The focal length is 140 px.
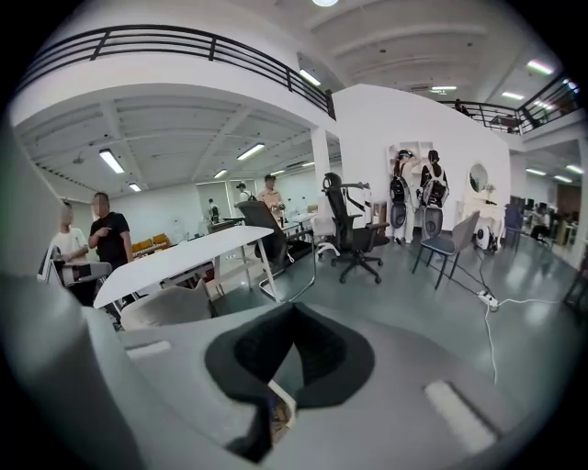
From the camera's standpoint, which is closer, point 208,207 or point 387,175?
point 387,175

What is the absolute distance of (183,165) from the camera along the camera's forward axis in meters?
3.55

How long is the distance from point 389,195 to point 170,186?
7444mm

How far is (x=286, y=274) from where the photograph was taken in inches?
71.50

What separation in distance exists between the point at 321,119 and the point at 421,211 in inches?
115.88

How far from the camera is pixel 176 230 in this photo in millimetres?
4785

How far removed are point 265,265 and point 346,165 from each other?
3.27 m

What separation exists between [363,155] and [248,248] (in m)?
3.83

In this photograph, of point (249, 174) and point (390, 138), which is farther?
point (249, 174)

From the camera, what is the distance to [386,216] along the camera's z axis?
259.2 centimetres

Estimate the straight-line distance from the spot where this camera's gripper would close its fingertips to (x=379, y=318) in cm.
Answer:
126.4

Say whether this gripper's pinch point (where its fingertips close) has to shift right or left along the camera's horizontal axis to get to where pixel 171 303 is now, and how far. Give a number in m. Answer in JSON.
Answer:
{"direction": "left", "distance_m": 0.437}

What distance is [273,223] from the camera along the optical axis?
1.05 m

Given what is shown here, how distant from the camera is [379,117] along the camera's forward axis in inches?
89.37

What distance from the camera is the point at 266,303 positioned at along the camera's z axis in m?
1.31

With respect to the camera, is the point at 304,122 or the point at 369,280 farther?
the point at 304,122

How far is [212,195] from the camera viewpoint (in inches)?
218.94

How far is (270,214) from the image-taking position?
100.5 centimetres

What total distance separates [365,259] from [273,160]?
5182 millimetres

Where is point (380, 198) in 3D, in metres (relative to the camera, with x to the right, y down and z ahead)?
(1.961, -0.780, 2.770)

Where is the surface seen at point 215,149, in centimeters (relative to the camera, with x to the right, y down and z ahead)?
(-189.2, -206.1, 283.3)

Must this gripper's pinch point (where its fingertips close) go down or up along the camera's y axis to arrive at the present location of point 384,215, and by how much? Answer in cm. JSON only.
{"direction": "up", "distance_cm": 43.5}

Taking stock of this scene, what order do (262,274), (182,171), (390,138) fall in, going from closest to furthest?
1. (262,274)
2. (390,138)
3. (182,171)

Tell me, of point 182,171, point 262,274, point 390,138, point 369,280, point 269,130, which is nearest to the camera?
point 369,280

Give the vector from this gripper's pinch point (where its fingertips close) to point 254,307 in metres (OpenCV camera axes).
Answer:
(-0.375, 0.685, 1.170)

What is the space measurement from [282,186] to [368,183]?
4.18m

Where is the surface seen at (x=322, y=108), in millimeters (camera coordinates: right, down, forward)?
(750, -3243, 2856)
